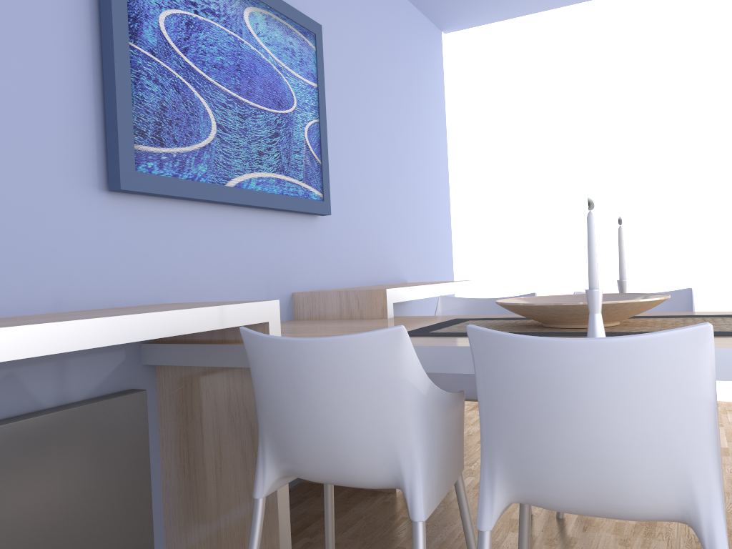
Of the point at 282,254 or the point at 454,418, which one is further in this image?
the point at 282,254

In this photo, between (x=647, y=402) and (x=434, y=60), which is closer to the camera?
(x=647, y=402)

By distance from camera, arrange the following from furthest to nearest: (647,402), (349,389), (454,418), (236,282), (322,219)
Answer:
1. (322,219)
2. (236,282)
3. (454,418)
4. (349,389)
5. (647,402)

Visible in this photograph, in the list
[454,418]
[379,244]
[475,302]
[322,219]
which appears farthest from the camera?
[379,244]

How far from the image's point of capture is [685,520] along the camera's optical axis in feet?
3.80

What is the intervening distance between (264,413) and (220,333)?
1.63 ft

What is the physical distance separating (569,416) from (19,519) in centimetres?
133

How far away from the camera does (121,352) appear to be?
195 centimetres

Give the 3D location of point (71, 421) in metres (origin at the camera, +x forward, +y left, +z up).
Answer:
(1.70, 0.79, -0.39)

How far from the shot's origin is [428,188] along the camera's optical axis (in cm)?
436

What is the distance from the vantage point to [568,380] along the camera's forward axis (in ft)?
3.76

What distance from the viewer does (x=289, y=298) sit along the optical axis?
2.79 meters

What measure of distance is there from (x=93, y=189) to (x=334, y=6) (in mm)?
1902

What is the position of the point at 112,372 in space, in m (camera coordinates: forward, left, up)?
(1.92, 0.77, -0.30)

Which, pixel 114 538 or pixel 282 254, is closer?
pixel 114 538

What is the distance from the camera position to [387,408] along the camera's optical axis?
137cm

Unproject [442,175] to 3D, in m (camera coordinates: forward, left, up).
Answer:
(4.64, -0.56, 0.72)

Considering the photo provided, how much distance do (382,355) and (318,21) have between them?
2.28m

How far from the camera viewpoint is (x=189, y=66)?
85.9 inches

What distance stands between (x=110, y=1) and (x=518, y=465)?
1722 millimetres

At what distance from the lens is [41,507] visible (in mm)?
1610

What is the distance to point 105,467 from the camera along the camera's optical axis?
5.87 ft

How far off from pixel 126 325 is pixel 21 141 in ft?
2.22
